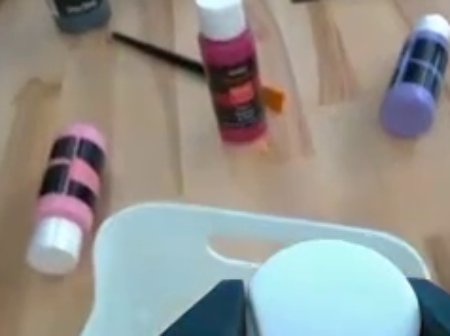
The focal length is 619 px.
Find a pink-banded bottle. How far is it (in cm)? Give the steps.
Location: (67, 195)
Edges: (38, 193), (101, 206)
Apparent span = √((101 - 38)² + (206 - 193)²) = 64 px
True span ≈ 3.6 cm
Distance from the camera = focal length × true span / apparent span = 619 × 3.6 / 64 = 34.8 cm
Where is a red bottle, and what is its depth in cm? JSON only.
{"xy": [227, 61], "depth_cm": 36.3}
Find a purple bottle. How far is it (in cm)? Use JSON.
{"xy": [412, 76], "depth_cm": 38.6}
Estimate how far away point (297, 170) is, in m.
0.387
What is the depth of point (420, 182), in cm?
36.8
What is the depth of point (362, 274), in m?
0.097
